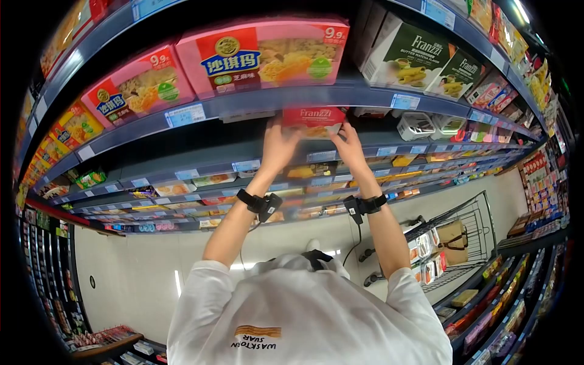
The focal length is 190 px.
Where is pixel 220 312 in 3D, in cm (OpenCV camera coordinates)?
(-12.4, 21.1, 23.1)

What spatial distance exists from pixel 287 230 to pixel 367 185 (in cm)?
108.2

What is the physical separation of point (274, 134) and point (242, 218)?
19.5 cm

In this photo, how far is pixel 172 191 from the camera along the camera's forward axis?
0.645 meters

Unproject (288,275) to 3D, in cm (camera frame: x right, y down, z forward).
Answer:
(-2.3, 22.9, 42.3)

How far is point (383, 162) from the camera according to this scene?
75.9 cm

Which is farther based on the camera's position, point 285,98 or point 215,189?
point 215,189

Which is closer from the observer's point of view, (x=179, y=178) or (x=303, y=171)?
(x=179, y=178)

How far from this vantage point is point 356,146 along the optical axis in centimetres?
41.1

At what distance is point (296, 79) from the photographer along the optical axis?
0.898ft

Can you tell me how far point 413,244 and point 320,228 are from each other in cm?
72.5

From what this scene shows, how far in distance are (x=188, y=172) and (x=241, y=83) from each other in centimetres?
36.0

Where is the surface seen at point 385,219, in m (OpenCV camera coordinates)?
(0.197, 0.083, 0.379)

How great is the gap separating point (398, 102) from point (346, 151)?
16.6cm

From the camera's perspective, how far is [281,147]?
38.9 cm

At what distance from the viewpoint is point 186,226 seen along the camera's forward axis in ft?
3.996

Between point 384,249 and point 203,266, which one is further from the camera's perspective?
point 384,249

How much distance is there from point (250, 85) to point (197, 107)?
102 millimetres

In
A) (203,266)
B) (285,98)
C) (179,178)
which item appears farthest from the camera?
(285,98)

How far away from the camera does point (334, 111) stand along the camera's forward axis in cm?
42.3

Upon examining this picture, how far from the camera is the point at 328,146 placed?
1.787ft

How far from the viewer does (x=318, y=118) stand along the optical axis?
1.402 ft

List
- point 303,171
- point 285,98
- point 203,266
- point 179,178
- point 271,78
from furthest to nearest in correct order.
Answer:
point 303,171 → point 285,98 → point 179,178 → point 203,266 → point 271,78
